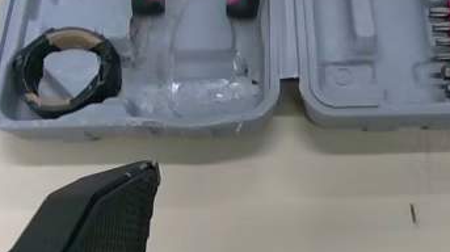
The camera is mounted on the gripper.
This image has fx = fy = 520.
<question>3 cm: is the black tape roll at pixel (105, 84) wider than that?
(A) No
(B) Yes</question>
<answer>B</answer>
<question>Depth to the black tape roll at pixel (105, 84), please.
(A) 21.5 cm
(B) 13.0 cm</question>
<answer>A</answer>
